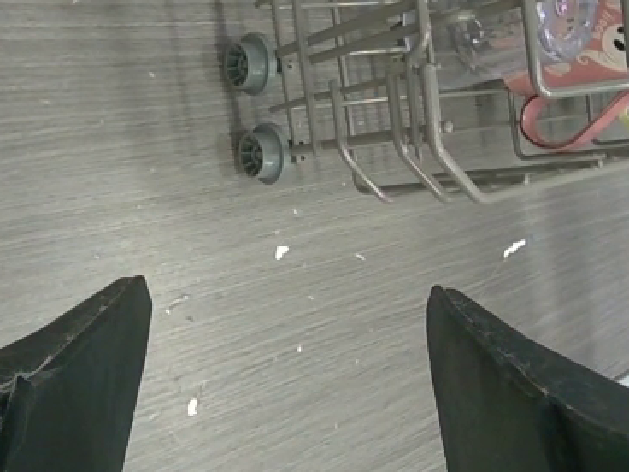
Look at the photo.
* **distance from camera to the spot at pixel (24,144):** 32.3 cm
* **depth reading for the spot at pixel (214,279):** 38.8 cm
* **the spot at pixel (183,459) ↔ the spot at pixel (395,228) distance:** 21.1 cm
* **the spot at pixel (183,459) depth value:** 37.6 cm
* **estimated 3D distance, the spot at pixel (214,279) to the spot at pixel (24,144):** 12.8 cm
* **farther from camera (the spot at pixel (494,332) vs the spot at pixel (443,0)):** the spot at pixel (443,0)
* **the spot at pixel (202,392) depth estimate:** 38.3 cm
